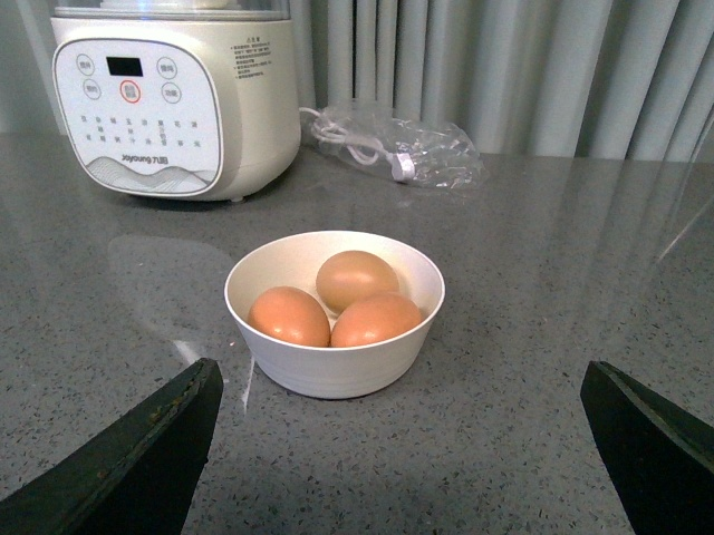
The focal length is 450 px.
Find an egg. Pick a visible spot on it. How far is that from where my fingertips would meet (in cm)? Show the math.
Where the fingertips would meet: pixel (392, 372), depth ≈ 10.0 cm
Egg: pixel (283, 312), depth ≈ 22.8 cm
Forward = object depth - fingertip depth = 22.8 - 10.0 = 12.8 cm
Right of the fingertips ≈ -4.6 cm
Down from the fingertips ≈ -0.2 cm
Distance = √(forward² + right² + down²) = √(12.8² + (-4.6)² + (-0.2)²) = 13.6 cm
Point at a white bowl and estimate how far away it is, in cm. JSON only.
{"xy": [318, 372], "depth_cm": 20.8}
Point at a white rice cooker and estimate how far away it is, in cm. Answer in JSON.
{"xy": [176, 89], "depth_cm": 36.4}
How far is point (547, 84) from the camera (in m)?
0.61
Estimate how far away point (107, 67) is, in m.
0.36
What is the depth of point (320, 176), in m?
0.53
